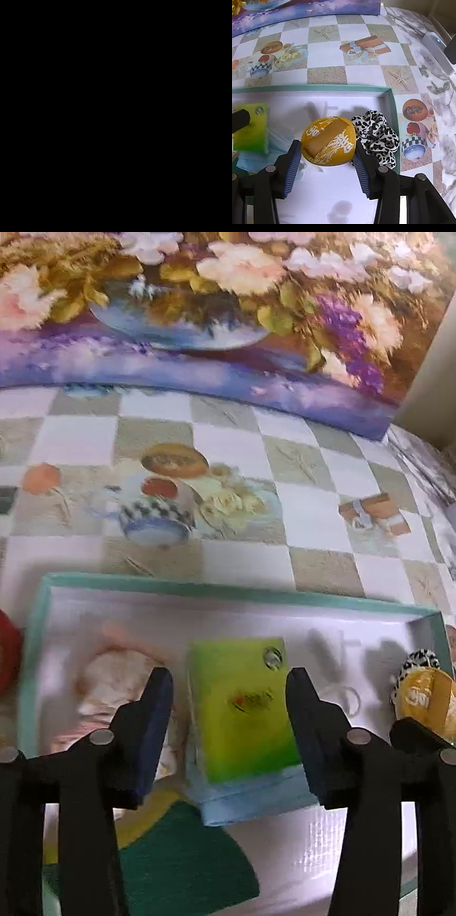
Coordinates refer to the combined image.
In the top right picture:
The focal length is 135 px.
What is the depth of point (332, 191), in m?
0.158
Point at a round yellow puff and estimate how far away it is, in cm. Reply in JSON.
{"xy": [328, 143], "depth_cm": 10.8}
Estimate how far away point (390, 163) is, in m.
0.135
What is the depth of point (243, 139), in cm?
14.2
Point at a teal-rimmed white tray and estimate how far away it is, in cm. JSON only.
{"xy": [305, 88], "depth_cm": 19.1}
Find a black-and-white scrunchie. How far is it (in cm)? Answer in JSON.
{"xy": [377, 137], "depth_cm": 15.5}
